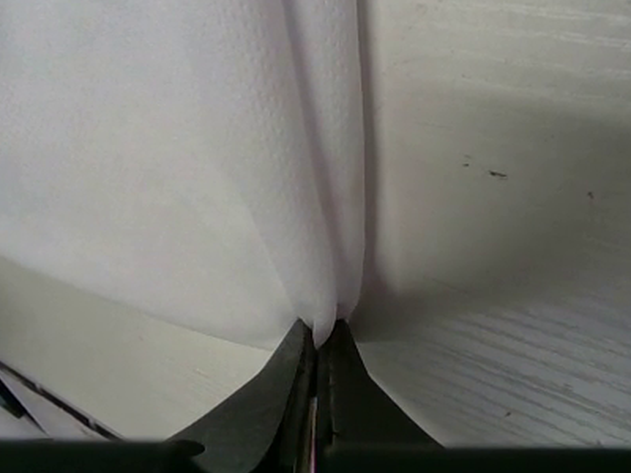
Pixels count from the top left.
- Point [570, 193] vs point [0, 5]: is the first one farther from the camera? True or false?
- false
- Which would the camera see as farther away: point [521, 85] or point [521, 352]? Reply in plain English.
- Point [521, 352], by depth.
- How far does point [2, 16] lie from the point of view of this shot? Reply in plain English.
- 13.6 cm or so.
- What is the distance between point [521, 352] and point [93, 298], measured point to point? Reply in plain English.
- Close to 17.4 cm.
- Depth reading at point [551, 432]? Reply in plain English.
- I'd estimate 12.4 cm.
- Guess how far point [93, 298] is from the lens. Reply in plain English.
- Roughly 23.7 cm.
